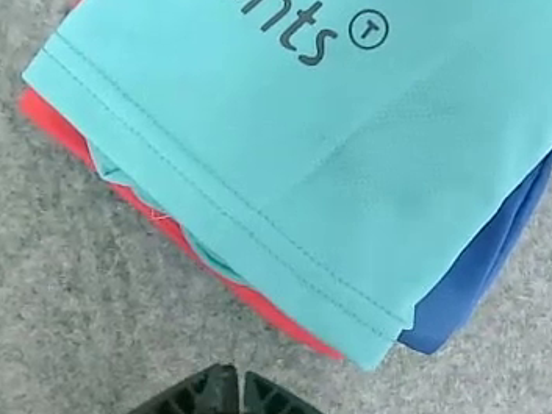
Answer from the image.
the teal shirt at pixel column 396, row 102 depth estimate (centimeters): 20.8
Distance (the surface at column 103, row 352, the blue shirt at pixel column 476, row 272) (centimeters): 13.8
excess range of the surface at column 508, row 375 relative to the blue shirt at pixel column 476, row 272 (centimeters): 6.0
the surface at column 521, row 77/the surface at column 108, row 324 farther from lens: surface at column 108, row 324
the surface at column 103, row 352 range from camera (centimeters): 26.2
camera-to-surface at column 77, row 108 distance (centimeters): 20.9
